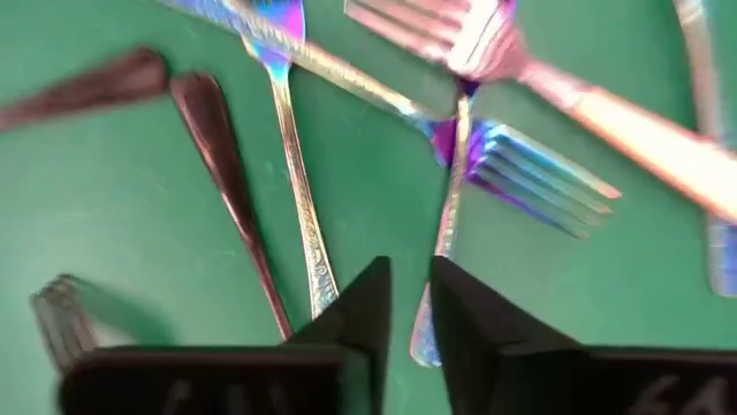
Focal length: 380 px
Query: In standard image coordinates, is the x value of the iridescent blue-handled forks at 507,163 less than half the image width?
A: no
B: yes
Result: A
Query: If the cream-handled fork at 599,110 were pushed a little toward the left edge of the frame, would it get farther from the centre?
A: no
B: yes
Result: A
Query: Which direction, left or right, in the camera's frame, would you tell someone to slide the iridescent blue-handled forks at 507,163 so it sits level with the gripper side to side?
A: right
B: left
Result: B
